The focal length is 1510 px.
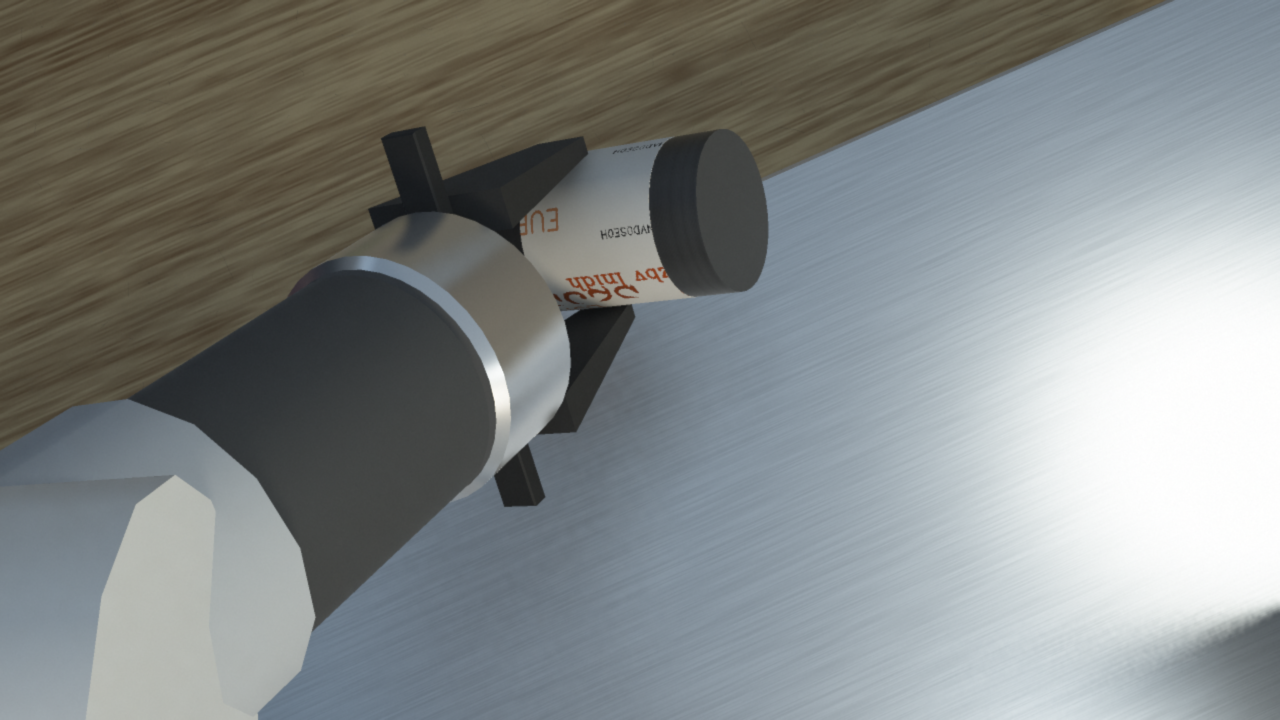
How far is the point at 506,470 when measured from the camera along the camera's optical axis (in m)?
0.416

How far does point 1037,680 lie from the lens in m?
0.673

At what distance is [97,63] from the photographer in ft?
4.778

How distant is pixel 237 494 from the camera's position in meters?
0.283

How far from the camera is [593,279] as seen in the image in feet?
1.453

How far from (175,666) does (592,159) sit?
0.765ft

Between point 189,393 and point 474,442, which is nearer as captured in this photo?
point 189,393

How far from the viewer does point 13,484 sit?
267 millimetres

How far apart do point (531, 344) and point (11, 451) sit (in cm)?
12.7

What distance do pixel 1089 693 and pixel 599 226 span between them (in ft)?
1.212

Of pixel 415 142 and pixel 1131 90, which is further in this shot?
pixel 1131 90

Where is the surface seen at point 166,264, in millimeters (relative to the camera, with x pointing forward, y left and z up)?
(1439, 450, 91)

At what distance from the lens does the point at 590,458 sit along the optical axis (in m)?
0.683

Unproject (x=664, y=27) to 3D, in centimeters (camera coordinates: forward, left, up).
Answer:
(145.5, -2.4, 32.0)

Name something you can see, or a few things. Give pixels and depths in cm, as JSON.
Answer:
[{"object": "bottle", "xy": [650, 223], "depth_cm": 42.6}]

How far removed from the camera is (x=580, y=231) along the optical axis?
437 millimetres

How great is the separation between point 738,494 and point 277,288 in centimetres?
85.9

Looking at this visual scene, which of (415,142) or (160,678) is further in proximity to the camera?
(415,142)
